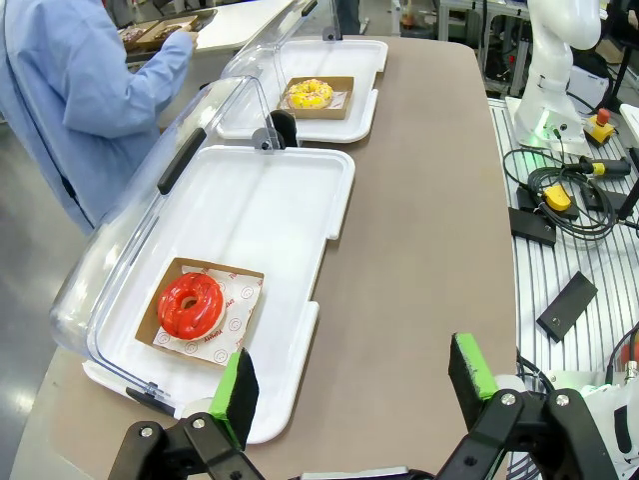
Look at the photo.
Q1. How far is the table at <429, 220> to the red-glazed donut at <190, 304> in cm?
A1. Roughly 35.7 centimetres

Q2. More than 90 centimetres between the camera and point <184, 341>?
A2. Nope

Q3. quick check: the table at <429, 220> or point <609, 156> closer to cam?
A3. The table at <429, 220>

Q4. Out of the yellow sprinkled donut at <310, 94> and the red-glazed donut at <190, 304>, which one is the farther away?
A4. The yellow sprinkled donut

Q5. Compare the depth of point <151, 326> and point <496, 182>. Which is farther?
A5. Point <496, 182>

